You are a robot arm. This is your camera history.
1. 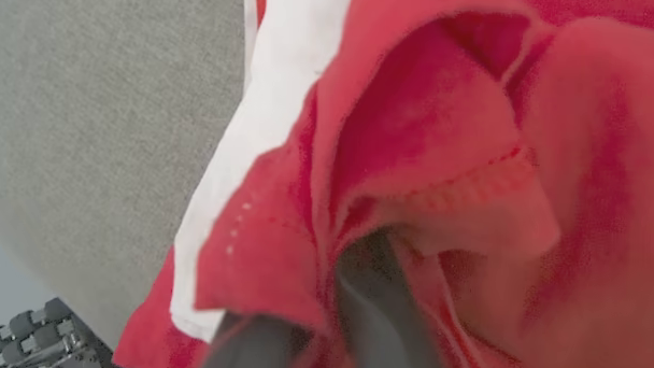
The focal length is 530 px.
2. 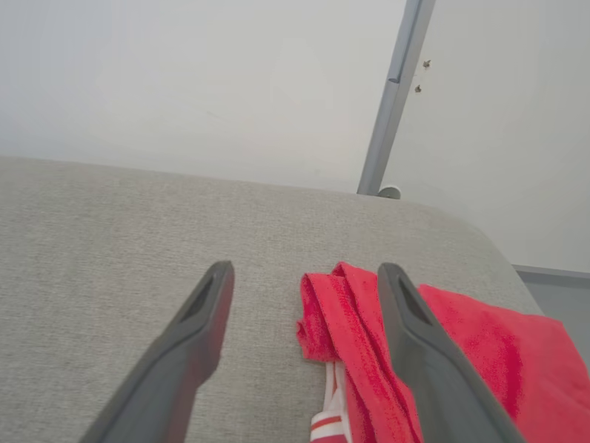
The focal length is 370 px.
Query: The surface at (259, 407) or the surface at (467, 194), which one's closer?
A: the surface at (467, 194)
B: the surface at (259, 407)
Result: B: the surface at (259, 407)
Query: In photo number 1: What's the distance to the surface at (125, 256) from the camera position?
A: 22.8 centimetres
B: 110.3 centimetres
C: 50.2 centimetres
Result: A: 22.8 centimetres
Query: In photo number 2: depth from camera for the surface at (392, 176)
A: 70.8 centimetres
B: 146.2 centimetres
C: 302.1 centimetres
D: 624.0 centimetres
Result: A: 70.8 centimetres
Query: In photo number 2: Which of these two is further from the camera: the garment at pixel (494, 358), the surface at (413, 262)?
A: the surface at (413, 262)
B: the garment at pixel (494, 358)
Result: A: the surface at (413, 262)
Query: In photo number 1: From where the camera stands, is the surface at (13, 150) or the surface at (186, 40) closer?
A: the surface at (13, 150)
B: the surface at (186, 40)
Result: B: the surface at (186, 40)
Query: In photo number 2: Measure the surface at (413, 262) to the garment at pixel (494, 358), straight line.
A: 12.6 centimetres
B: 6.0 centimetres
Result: A: 12.6 centimetres
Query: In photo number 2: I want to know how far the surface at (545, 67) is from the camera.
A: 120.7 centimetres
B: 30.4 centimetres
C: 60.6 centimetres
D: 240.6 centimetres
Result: C: 60.6 centimetres
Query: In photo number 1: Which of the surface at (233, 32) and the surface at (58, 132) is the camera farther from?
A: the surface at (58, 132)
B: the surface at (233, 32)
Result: A: the surface at (58, 132)
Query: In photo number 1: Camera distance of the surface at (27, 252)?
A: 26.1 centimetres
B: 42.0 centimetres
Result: A: 26.1 centimetres
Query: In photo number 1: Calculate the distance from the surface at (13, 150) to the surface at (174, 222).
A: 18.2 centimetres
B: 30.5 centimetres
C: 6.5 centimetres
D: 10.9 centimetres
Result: D: 10.9 centimetres
